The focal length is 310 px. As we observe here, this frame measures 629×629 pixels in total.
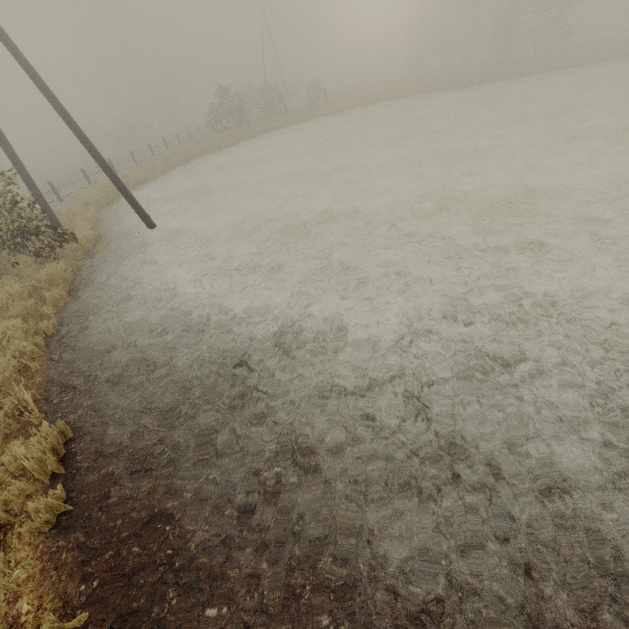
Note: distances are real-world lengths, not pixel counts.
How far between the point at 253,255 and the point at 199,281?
4.97 ft

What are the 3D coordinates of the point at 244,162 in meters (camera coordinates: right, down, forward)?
(-4.12, -8.89, 18.42)

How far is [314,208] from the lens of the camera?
10.1m

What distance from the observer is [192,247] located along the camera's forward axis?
8.98m

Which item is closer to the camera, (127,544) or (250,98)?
(127,544)

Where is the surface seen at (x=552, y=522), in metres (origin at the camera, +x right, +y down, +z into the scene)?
(1.97, 1.72, 2.60)

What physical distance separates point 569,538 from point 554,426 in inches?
42.5

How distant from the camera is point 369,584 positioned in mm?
2455

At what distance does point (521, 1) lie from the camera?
32.8m

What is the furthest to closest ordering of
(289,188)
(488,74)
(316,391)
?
(488,74), (289,188), (316,391)

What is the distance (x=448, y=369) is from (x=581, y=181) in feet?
27.2

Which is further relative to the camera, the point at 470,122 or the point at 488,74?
the point at 488,74

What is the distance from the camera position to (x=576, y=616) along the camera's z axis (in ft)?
7.06

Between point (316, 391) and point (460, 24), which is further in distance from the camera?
point (460, 24)

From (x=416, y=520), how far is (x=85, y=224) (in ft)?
45.9

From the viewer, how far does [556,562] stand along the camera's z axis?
2.39 meters

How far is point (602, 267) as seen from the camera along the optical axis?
17.5 feet

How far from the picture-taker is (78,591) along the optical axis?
2715 millimetres

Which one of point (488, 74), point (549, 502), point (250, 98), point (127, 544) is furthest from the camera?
point (250, 98)

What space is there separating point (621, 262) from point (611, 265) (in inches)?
8.2

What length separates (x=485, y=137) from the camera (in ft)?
45.9
